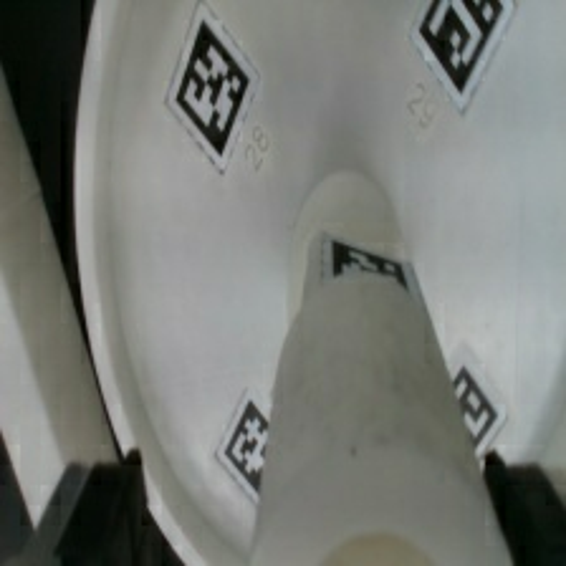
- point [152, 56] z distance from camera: 14 centimetres
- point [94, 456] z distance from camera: 17 centimetres
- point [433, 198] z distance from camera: 15 centimetres
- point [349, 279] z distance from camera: 9 centimetres
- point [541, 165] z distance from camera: 14 centimetres
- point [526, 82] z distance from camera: 14 centimetres
